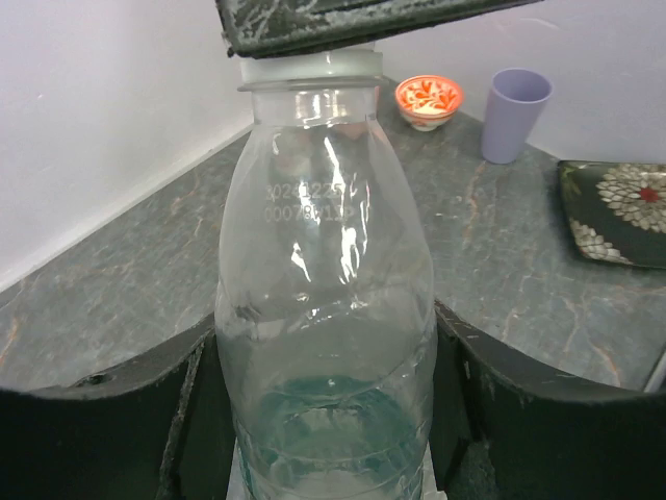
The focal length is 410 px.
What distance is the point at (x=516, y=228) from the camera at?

23.4 inches

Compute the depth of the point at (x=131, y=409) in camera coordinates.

2.4 inches

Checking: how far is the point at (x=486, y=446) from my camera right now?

3.2 inches

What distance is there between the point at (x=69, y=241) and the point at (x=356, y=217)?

26.9 inches

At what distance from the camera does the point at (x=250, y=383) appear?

3.6 inches

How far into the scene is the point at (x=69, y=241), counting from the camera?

24.5 inches

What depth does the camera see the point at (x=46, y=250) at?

24.0 inches

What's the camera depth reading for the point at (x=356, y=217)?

3.4 inches

